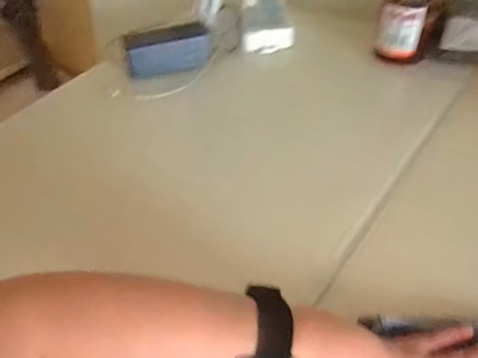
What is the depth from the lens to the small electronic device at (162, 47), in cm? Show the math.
Edges: (125, 57), (213, 41)
Actual span across the line of sight ≈ 13.1 cm
Span in pixels = √((213 - 125)² + (57 - 41)²) = 89 px
Focal length ≈ 440 px
Distance from the camera = focal length × actual span / span in pixels = 440 × 13.1 / 89 = 64.8 cm
